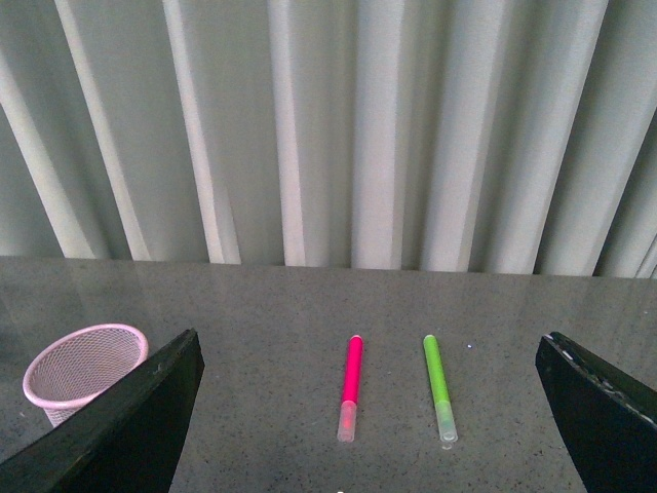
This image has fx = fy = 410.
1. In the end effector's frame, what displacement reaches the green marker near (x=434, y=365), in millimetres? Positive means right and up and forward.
[107, -261, 248]
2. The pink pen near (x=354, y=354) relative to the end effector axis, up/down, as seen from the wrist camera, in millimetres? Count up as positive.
-261
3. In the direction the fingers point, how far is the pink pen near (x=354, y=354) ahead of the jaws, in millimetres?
264
